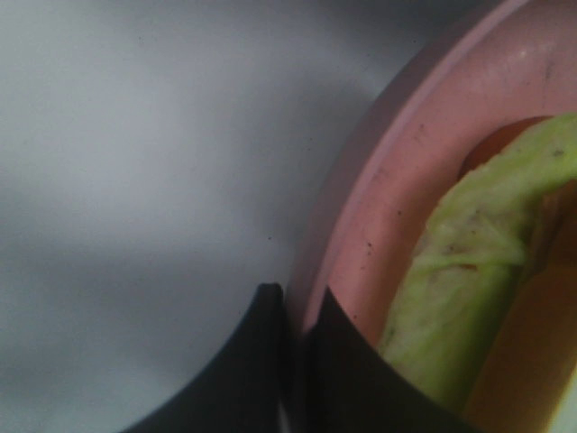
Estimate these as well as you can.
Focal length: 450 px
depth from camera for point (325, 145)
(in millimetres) 272 millimetres
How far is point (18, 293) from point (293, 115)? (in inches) 6.3 inches
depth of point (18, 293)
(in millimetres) 202 millimetres
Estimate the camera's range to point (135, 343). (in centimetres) 24.0 centimetres
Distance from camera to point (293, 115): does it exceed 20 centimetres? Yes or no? Yes
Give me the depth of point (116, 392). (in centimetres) 24.2 centimetres
